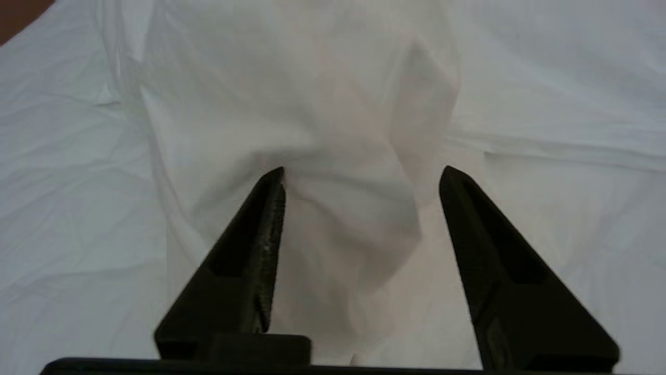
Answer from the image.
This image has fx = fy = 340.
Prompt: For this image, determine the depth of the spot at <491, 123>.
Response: 14.2 in or so.

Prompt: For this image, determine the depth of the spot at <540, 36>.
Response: 14.1 in or so.

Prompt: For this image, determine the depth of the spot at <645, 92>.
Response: 12.9 in or so.

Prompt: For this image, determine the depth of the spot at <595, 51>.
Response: 13.4 in or so.

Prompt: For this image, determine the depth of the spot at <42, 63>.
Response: 24.3 in or so.

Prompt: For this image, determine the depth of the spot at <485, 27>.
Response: 14.9 in or so.

